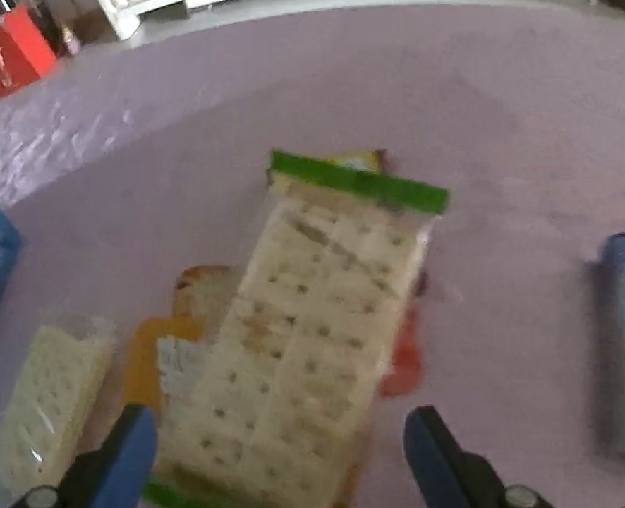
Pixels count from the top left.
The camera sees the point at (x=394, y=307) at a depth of 13.2cm.
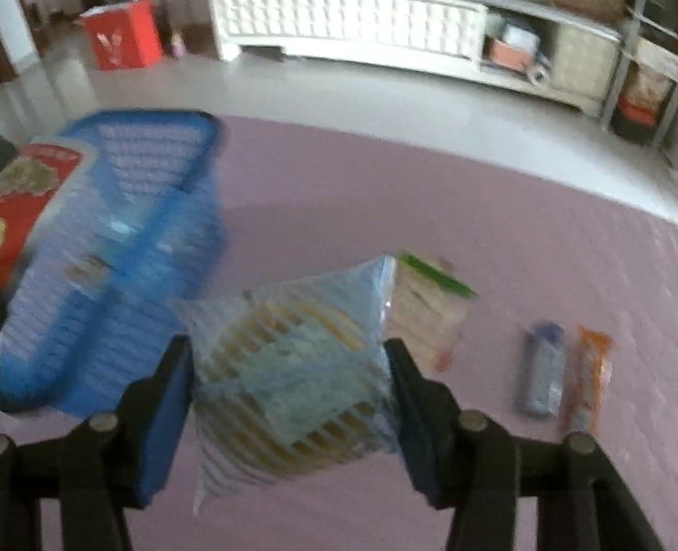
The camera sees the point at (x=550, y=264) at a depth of 36.8cm.
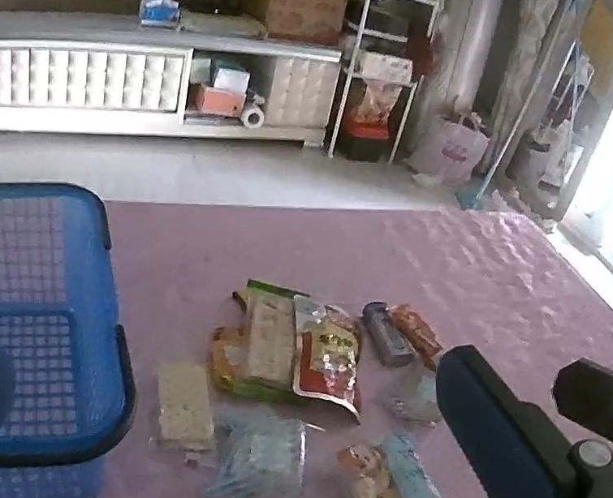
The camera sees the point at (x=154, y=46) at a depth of 149.2cm.
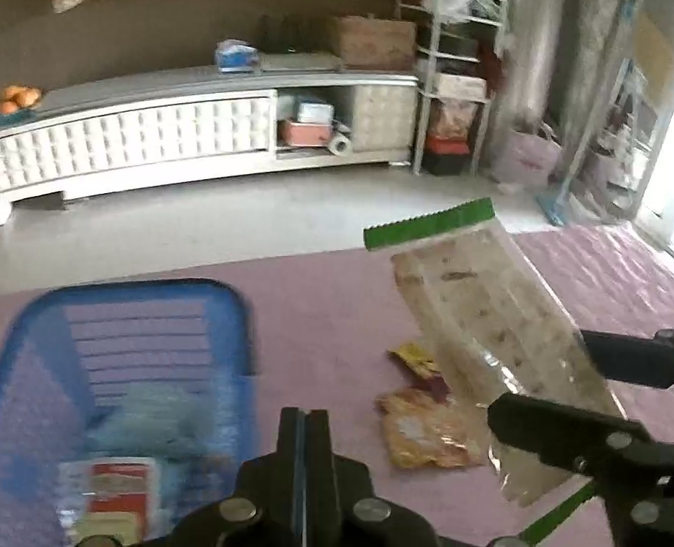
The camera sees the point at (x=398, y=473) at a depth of 33.4cm.
